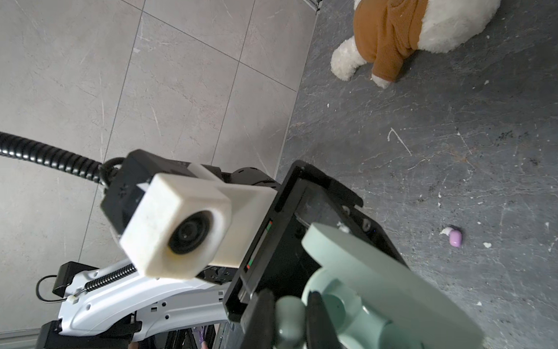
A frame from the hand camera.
whats closer to the camera the spot at pixel (360, 65) or the spot at pixel (51, 306)
the spot at pixel (360, 65)
What's the camera depth reading for the spot at pixel (394, 197)?
approx. 436mm
Is the spot at pixel (76, 223) at a shallower depth than the spot at pixel (298, 69)? True or false?
true
What distance separates the spot at pixel (22, 284) from the camera?
approx. 578mm
